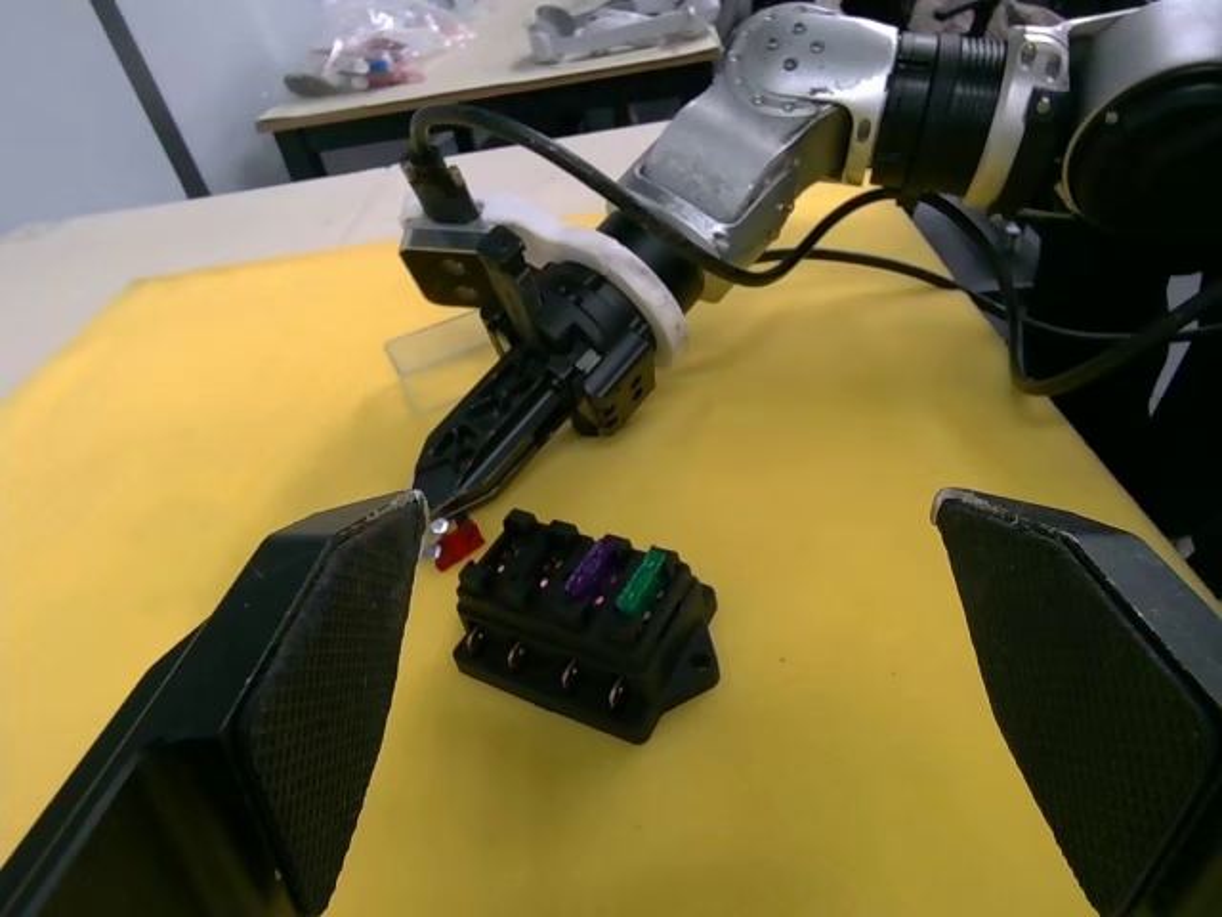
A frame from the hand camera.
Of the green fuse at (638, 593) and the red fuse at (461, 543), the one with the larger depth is the red fuse.
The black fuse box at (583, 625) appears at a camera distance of 19.4 cm.
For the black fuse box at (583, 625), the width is 5.0 cm.
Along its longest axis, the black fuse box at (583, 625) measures 7.5 cm.
